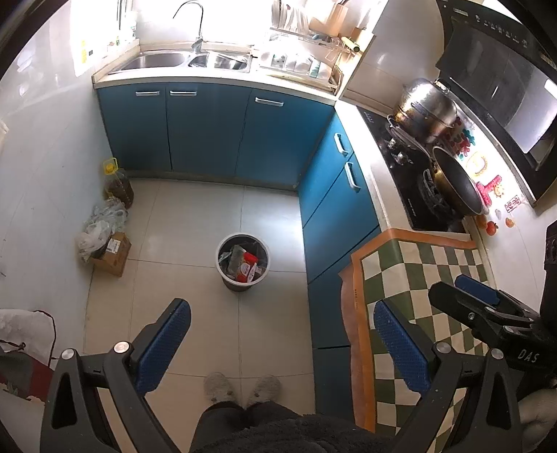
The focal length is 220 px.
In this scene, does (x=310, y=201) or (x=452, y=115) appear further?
(x=310, y=201)

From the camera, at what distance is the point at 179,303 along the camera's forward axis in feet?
0.329

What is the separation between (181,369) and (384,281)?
0.974m

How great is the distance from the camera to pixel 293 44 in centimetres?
86.2

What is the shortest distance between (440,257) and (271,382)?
0.911 m

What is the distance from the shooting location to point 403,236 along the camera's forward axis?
0.552m

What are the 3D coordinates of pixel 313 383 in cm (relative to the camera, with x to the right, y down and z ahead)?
(18.4, 82.2, 95.0)

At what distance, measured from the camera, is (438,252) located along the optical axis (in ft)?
1.863

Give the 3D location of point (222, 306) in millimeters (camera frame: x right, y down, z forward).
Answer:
(-285, 407, 1061)

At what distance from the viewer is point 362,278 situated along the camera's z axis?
0.626m

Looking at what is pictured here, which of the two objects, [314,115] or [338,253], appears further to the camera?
[314,115]

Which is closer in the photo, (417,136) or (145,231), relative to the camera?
(417,136)

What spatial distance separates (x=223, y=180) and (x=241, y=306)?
811mm

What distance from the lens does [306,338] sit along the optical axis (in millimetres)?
1077

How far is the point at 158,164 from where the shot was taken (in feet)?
3.988

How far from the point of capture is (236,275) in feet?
3.260

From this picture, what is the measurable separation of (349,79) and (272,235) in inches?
38.41

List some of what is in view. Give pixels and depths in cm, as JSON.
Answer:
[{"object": "oil jug", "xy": [117, 184], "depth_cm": 102.0}, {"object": "steel pot", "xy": [424, 111], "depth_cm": 68.4}]
